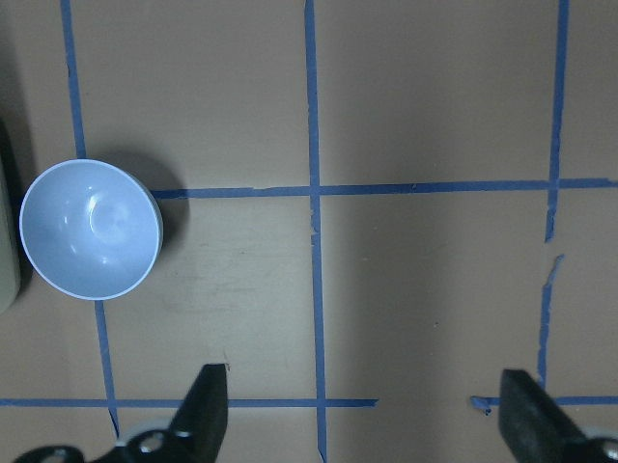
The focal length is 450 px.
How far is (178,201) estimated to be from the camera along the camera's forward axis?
18.87 inches

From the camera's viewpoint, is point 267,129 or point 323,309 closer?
point 267,129

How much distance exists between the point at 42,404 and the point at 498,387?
21.06 inches

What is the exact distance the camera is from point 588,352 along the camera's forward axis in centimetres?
49.2

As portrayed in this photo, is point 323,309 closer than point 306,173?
No

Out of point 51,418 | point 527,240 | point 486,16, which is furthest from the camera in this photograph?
point 51,418

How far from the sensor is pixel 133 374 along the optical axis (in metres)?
0.53

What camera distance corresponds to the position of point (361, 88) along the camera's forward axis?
443 millimetres

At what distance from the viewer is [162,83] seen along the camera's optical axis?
0.45 metres

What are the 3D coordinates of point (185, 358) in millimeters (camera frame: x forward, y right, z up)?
(517, -150, -147)

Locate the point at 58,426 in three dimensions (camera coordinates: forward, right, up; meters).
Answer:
(0.541, -0.311, -0.237)

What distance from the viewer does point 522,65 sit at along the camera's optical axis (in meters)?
0.43

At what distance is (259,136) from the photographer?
1.504ft

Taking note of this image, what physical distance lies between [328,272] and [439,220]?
5.06 inches

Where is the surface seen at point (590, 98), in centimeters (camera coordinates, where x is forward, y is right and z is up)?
(43.3, 26.3, 12.6)

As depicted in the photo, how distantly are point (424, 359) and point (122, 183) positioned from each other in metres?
0.37

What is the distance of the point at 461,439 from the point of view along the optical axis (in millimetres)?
522

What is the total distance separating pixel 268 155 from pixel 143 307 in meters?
0.22

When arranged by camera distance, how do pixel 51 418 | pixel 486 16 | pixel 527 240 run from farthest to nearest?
pixel 51 418 > pixel 527 240 > pixel 486 16

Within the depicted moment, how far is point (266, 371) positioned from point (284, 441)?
3.59 inches

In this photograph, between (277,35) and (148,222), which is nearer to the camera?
(277,35)

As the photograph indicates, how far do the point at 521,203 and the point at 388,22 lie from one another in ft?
0.73

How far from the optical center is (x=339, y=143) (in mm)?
456
